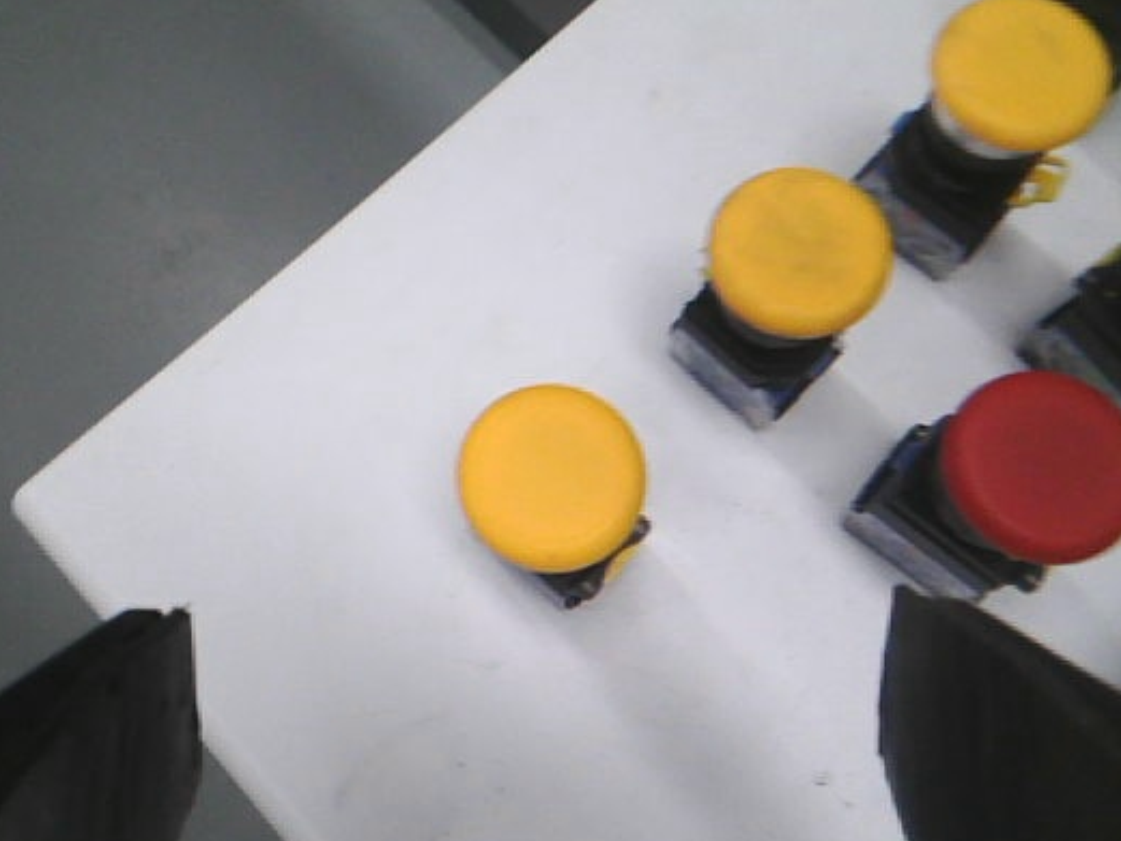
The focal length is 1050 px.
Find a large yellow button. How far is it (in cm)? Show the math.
Location: (801, 257)
Edges: (708, 253), (891, 253)
Span in the image = 891 − 708 = 183 px
True span ≈ 3.7 cm
Depth = focal length × true span / span in the image = 1050 × 3.7 / 183 = 21.2 cm
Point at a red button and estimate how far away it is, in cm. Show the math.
Location: (1040, 457)
Edges: (973, 395), (1117, 539)
Span in the image = √((1117 − 973)² + (539 − 395)²) = 204 px
True span ≈ 3.8 cm
Depth = focal length × true span / span in the image = 1050 × 3.8 / 204 = 19.6 cm
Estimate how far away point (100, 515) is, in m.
0.286
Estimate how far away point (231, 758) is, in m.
0.269
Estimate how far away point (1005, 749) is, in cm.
9.1
